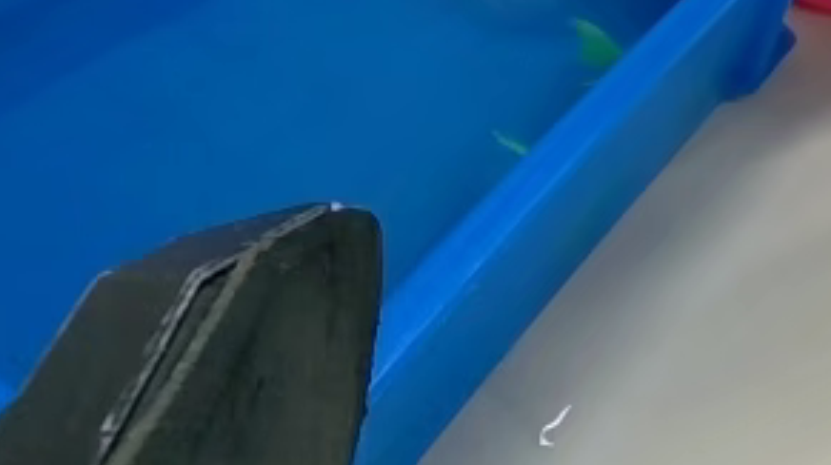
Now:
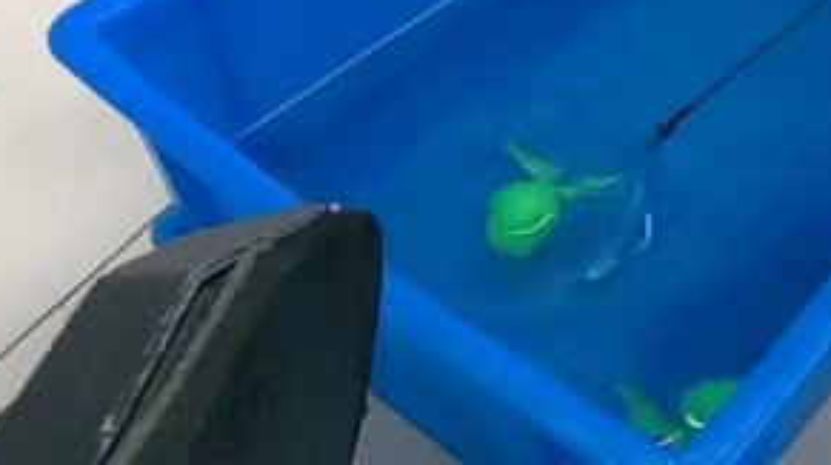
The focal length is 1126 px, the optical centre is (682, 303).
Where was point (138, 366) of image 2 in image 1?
on the gripper
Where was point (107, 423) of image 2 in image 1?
on the gripper
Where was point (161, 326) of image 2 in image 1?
on the gripper
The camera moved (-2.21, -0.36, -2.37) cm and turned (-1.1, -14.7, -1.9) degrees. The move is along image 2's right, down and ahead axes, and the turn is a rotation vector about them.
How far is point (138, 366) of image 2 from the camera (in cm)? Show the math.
In image 1: it moves with the camera, so can't triangulate
Estimated depth ≈ 6.3 cm
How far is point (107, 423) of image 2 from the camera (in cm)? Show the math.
In image 1: it moves with the camera, so can't triangulate
Estimated depth ≈ 6.0 cm
